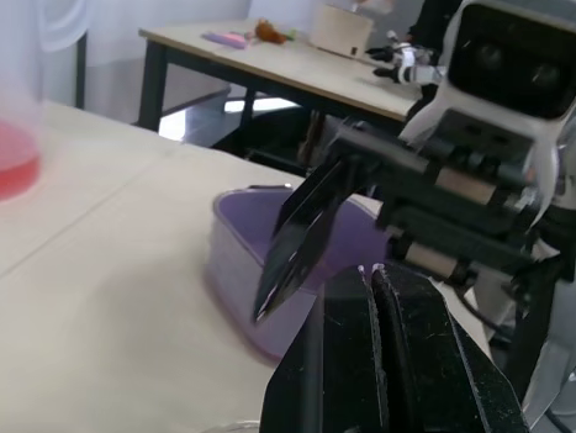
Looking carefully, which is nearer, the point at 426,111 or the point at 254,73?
the point at 426,111

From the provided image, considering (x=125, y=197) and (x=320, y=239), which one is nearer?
(x=320, y=239)

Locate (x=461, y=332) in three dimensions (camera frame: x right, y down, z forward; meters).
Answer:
(0.025, 0.017, 0.069)

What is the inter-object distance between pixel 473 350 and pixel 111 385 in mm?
280

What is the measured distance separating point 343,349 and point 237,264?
0.284m

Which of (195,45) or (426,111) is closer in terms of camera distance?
(426,111)

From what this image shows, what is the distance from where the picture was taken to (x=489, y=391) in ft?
0.196

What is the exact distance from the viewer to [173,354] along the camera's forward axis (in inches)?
13.00

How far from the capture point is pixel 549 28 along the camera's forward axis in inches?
4.95

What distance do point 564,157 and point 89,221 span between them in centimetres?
38.8

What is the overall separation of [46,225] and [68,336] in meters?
0.145

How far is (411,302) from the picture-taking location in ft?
0.236

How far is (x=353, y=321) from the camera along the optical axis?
0.069m

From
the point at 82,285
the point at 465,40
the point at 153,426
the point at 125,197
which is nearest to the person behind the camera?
the point at 465,40

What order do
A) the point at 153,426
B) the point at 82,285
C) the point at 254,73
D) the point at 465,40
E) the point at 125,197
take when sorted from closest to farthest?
1. the point at 465,40
2. the point at 153,426
3. the point at 82,285
4. the point at 125,197
5. the point at 254,73

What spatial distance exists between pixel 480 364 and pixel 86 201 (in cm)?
47.6

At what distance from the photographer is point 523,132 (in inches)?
6.07

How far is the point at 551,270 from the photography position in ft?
0.490

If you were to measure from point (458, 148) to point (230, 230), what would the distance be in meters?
0.217

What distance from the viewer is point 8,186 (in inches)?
17.91

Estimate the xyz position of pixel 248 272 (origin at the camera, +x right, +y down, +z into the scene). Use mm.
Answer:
(-27, 38, 331)

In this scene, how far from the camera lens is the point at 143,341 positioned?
0.336 metres

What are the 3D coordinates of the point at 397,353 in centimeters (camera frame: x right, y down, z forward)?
(1.5, 1.9, 6.4)
